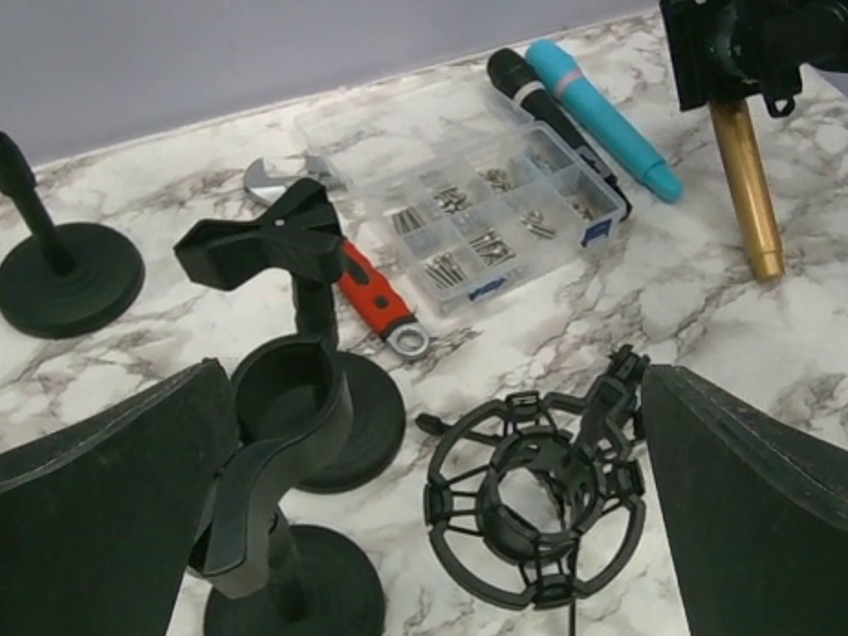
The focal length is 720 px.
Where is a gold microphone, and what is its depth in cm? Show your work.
Pixel: (731, 116)
Edge pixels: (727, 103), (771, 279)
Size in the image = sqrt((771 - 727)^2 + (279 - 103)^2) = 181 px
Real size: about 15.8 cm
Distance = focal length * real size / size in the image = 720 * 15.8 / 181 = 62.9 cm
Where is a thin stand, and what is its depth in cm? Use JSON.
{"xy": [68, 281], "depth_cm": 55.9}
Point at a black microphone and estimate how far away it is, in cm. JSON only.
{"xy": [508, 70], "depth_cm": 74.2}
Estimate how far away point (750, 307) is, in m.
0.631
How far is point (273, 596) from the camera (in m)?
0.405
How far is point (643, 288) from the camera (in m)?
0.631
